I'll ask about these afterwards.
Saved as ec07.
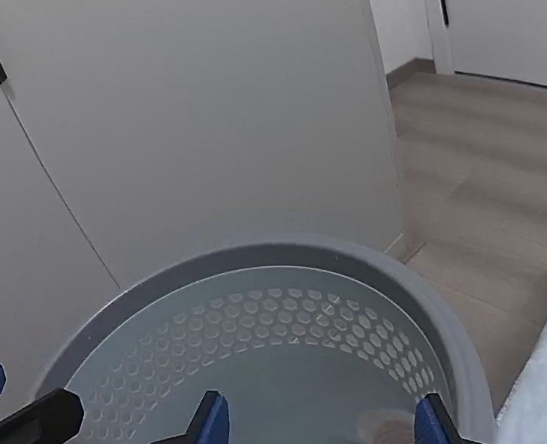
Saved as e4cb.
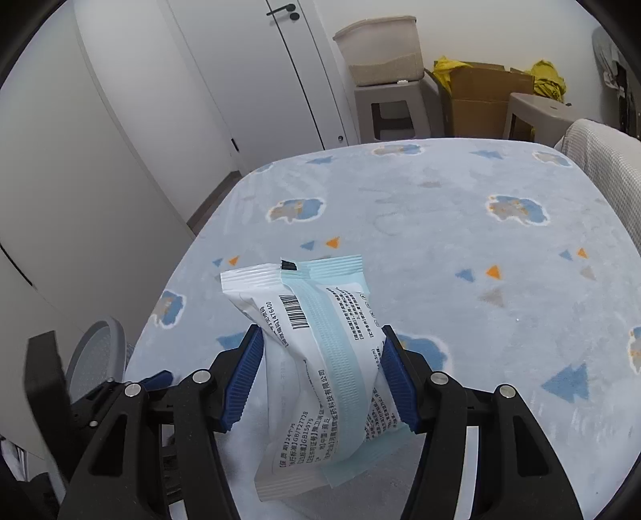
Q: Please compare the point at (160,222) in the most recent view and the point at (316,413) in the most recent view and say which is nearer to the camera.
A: the point at (316,413) in the most recent view
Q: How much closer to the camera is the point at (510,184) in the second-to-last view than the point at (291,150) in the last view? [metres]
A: 0.45 meters
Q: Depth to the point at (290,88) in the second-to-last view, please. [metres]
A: 0.60 meters
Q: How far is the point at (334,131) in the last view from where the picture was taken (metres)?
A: 1.28 meters
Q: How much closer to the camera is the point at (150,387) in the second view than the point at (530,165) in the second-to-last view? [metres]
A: 0.88 meters
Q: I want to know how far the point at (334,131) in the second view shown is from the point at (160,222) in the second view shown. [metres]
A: 1.07 meters
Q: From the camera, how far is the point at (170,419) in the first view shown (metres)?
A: 0.33 meters
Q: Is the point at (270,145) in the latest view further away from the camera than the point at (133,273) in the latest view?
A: yep
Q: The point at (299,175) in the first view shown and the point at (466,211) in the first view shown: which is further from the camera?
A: the point at (466,211) in the first view shown
